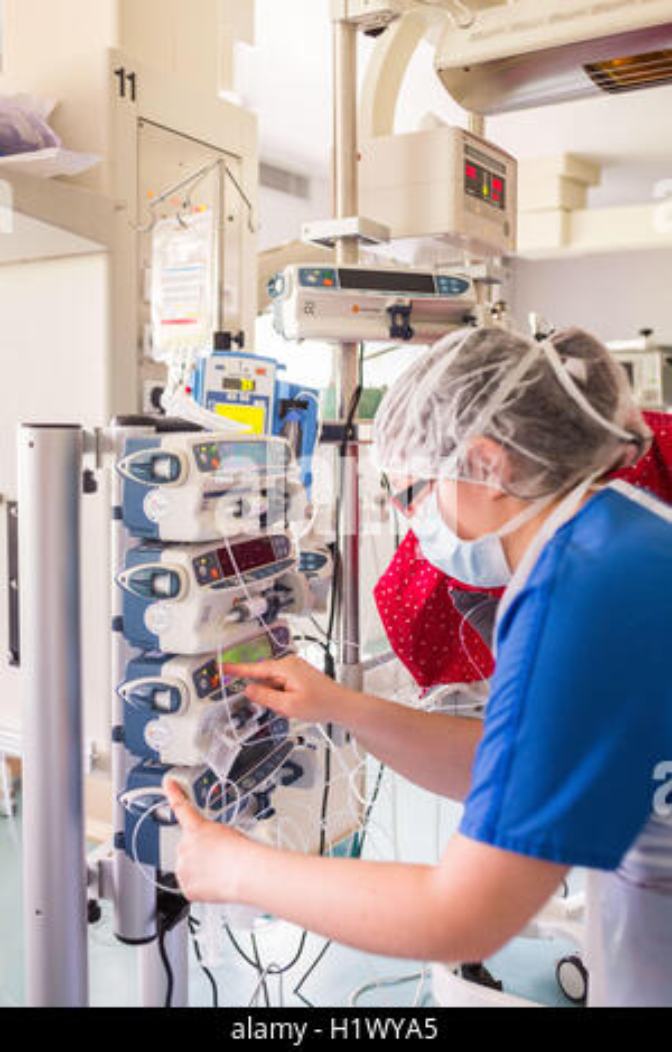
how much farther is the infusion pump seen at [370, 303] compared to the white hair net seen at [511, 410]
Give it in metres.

0.6 m behind.

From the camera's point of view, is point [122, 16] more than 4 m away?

No

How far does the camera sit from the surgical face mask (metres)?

Estimated at 1.5 m.

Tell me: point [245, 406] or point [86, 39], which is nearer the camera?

Point [245, 406] is closer.

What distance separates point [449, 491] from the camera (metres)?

I'd estimate 1.5 m.

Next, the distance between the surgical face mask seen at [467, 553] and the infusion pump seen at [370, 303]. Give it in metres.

Roughly 0.6 m.

